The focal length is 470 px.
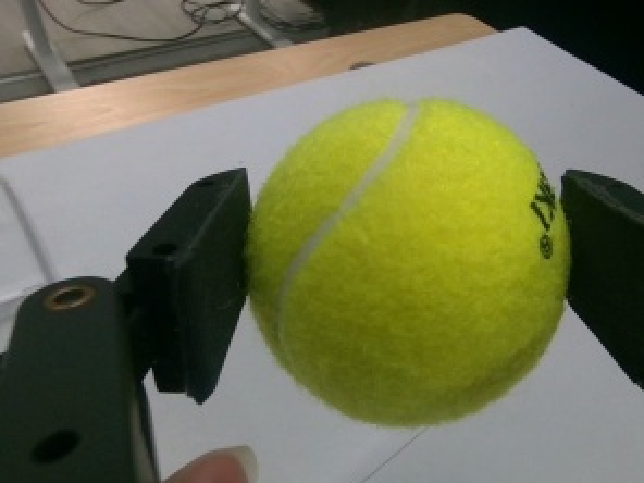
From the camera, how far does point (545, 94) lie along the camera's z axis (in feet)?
1.588

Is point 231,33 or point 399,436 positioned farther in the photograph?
point 231,33

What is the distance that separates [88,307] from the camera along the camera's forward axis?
0.244 feet

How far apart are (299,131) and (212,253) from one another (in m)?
0.313

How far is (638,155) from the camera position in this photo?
42.3 cm

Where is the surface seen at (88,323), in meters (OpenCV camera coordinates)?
(-0.033, 0.012, 0.071)

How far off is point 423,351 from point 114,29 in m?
2.104

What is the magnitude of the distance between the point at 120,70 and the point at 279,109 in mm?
1487

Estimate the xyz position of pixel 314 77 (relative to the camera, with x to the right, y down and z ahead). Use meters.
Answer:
(-0.007, -0.171, 0.493)

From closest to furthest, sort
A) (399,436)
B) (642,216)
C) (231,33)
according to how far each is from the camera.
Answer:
(642,216)
(399,436)
(231,33)

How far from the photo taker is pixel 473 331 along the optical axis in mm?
81

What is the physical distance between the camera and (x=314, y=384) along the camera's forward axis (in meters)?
0.096

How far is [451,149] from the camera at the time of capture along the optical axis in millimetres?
85

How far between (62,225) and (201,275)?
25.1 cm

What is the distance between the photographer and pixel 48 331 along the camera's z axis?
70mm

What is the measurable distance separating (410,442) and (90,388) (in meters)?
0.190

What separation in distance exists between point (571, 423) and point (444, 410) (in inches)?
7.45

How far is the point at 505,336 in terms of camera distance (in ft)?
0.274

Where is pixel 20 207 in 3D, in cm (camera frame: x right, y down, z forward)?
(-18.1, -2.0, 30.4)

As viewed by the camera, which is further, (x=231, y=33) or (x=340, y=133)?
(x=231, y=33)

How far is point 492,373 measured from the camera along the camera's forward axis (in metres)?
0.086

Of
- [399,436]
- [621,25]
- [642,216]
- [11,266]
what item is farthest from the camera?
[621,25]

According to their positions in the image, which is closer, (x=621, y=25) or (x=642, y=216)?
(x=642, y=216)
